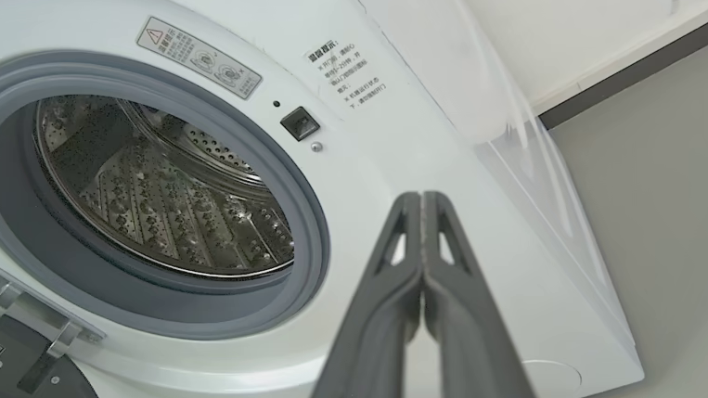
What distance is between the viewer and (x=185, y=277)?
24.67 inches

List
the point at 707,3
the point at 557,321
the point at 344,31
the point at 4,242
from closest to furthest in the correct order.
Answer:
the point at 344,31
the point at 557,321
the point at 4,242
the point at 707,3

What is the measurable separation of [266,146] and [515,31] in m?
0.658

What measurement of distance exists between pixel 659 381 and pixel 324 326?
388mm

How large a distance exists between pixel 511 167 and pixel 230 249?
0.533 meters

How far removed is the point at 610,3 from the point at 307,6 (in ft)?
2.409

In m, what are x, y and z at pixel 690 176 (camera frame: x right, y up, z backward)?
(0.508, 0.033, -0.633)

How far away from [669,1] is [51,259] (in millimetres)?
1000

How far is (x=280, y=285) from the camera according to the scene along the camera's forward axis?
553 millimetres

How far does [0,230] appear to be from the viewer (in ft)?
1.596

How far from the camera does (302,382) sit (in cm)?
55.7

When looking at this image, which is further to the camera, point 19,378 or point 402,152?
point 19,378

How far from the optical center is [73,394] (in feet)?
1.808

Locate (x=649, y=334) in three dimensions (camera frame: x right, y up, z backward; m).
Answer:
(0.366, -0.170, -0.535)

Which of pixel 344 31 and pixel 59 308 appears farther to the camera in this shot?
pixel 59 308

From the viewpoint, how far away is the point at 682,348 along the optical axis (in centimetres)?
49.7

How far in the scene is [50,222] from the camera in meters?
0.540

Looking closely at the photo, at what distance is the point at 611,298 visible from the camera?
0.535m

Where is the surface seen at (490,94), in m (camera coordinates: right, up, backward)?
(0.152, 0.119, -0.499)

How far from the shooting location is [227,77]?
33.9 cm

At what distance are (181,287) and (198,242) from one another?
0.619 ft

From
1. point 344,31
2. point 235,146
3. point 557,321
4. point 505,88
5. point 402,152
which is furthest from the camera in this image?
point 505,88

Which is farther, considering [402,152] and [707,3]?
[707,3]
